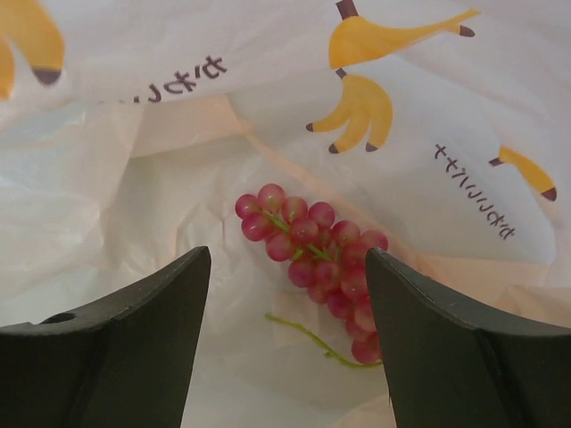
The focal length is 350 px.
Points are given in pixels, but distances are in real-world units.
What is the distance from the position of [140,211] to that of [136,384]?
18.6cm

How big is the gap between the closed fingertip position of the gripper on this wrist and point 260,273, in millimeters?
97

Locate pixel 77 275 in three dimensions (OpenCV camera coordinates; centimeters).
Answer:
(-14.8, 4.1, 24.2)

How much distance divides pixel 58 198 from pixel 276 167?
6.27 inches

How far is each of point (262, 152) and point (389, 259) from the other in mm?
154

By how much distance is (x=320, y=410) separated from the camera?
229mm

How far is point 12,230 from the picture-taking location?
0.808 feet

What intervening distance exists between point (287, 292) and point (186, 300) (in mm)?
128

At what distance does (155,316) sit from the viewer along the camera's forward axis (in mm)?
93

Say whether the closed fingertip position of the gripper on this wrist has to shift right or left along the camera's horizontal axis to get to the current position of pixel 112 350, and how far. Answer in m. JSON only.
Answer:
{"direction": "left", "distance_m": 0.035}

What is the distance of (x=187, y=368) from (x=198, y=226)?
0.136 metres

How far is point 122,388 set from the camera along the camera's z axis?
2.95 inches

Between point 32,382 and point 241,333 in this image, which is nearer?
point 32,382

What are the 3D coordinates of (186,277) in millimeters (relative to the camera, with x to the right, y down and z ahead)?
(-35, 21, 118)

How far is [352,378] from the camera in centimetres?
23.1

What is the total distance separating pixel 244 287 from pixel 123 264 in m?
0.086

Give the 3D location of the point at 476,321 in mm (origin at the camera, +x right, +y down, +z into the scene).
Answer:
(40, 22, 73)

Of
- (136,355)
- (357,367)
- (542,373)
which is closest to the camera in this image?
(542,373)

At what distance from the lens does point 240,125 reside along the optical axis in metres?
0.255

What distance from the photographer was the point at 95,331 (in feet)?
0.216

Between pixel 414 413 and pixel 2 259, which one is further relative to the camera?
pixel 2 259

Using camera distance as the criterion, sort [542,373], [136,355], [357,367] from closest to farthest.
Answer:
[542,373]
[136,355]
[357,367]

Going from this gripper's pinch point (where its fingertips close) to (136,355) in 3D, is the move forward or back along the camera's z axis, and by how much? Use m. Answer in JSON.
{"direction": "back", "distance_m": 0.068}

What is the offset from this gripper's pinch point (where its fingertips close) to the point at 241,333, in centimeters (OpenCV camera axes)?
(-3.2, 6.3, 8.8)

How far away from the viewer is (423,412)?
3.45 inches

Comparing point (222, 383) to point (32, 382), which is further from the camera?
point (222, 383)

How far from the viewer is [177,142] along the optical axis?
0.255 metres
